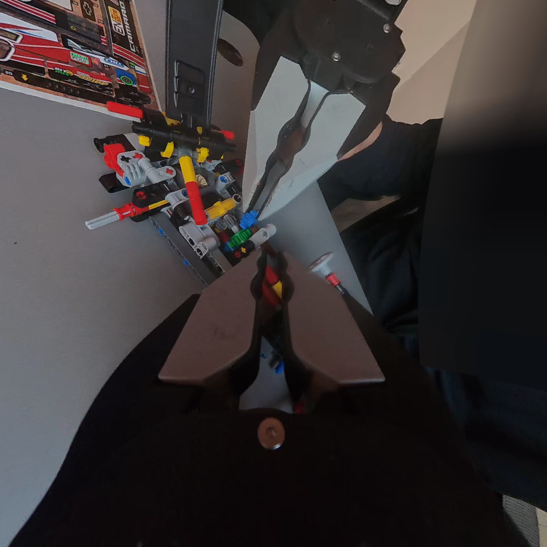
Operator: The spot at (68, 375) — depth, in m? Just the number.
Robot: 0.105
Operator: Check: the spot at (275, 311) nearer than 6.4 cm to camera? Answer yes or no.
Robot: No.
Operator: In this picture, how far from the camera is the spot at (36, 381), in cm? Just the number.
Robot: 9.9
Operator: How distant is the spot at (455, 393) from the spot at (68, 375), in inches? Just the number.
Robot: 12.7
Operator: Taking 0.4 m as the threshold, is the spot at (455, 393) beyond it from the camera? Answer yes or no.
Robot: No.
